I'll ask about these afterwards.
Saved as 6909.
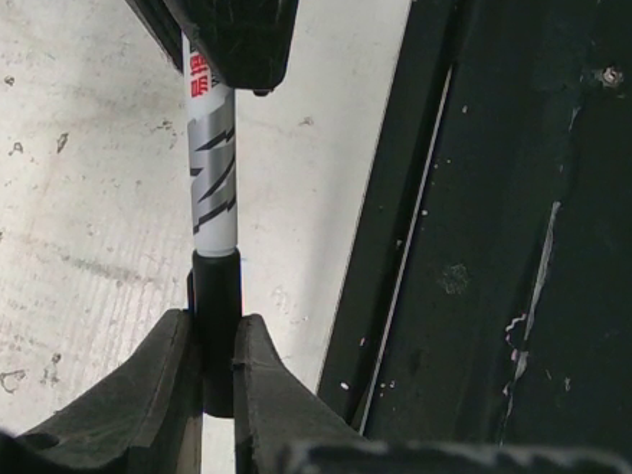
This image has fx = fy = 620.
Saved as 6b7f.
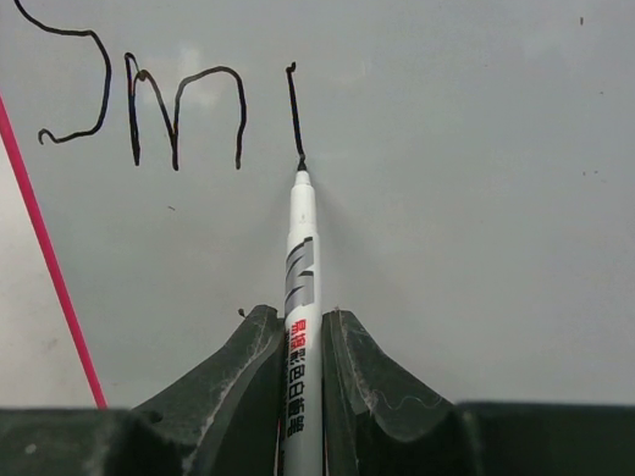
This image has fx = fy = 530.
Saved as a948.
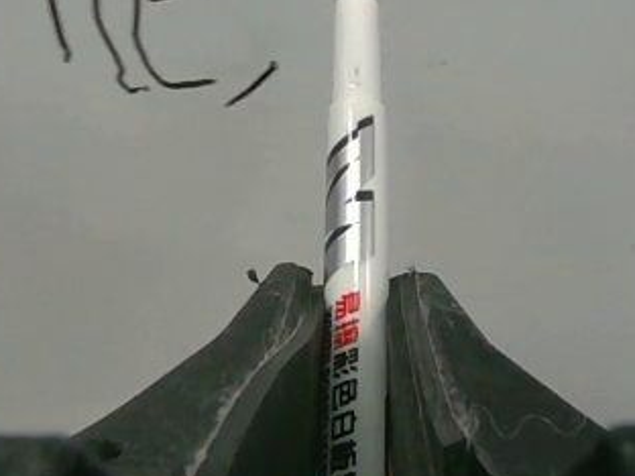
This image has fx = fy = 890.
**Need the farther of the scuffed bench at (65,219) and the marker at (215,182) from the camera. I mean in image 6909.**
When the scuffed bench at (65,219) and the marker at (215,182) are compared by camera distance, the farther is the scuffed bench.

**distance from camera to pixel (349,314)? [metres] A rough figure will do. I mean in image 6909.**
Pixel (349,314) appears at a camera distance of 0.31 m.

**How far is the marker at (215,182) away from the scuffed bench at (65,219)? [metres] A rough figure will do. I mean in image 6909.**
From the marker at (215,182) to the scuffed bench at (65,219) it is 0.20 m.

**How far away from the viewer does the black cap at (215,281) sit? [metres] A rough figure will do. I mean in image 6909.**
The range from the camera to the black cap at (215,281) is 0.14 m.

